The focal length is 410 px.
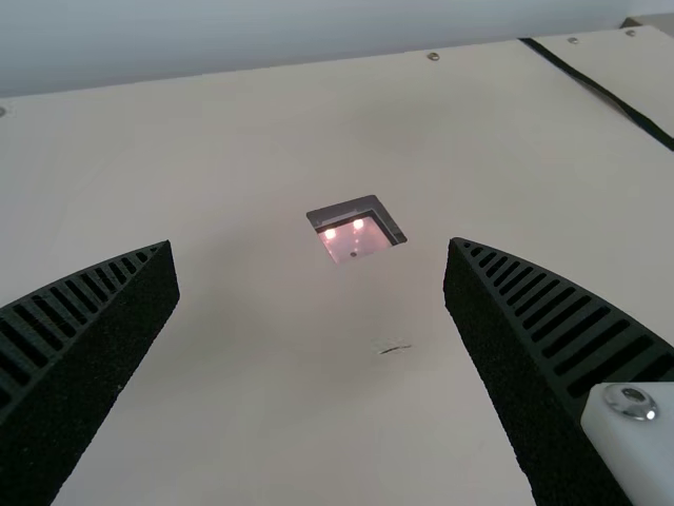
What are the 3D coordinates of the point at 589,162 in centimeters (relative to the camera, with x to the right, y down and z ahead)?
(25.4, -8.4, 41.0)

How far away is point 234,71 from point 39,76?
173mm

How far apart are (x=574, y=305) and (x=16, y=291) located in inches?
11.18

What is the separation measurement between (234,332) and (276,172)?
0.142 meters

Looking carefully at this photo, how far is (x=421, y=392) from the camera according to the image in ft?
0.789

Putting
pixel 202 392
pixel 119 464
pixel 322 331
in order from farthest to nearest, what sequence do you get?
pixel 322 331
pixel 202 392
pixel 119 464

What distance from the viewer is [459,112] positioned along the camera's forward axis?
42.8cm

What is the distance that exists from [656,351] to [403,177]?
29.0 centimetres

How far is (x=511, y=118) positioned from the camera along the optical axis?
43.6 cm

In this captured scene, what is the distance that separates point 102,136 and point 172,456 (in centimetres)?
25.4

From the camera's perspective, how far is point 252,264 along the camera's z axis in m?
0.276

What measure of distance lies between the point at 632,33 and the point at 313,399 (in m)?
0.762

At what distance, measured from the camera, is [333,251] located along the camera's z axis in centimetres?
29.4

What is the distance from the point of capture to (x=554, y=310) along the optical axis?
0.286 feet

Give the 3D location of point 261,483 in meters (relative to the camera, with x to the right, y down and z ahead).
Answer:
(-0.037, 0.116, 0.200)

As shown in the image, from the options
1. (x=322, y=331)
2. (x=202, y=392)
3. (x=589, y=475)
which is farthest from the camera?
(x=322, y=331)

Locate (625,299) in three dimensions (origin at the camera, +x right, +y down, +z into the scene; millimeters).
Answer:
(218, 40, 308)

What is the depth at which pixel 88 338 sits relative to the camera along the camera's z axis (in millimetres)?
88

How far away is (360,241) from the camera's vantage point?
30.3 centimetres

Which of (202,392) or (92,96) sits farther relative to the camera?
(92,96)

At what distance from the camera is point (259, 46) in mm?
446

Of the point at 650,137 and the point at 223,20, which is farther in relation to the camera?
the point at 650,137
